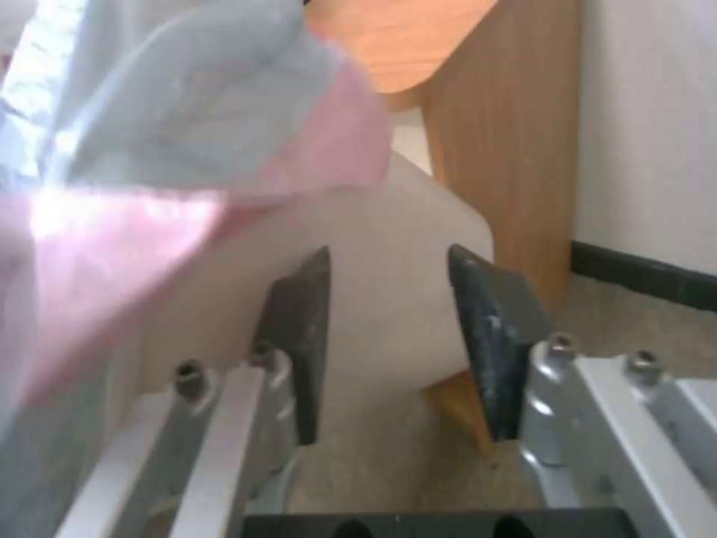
Is the spot at (553, 219) farther from the camera than the spot at (503, 87)? Yes or no? Answer: yes
From where this photo was taken, how far away is the spot at (480, 447)? Answer: 0.56 meters, roughly.
What is the distance between the spot at (480, 447) and the spot at (683, 274), measured point to point? Answer: Close to 0.37 meters.
Tell me the distance between the camera and the spot at (683, 274). Answer: That's 0.55 meters.
What's the depth of the spot at (655, 265) in this frame? Answer: Approximately 0.57 meters.
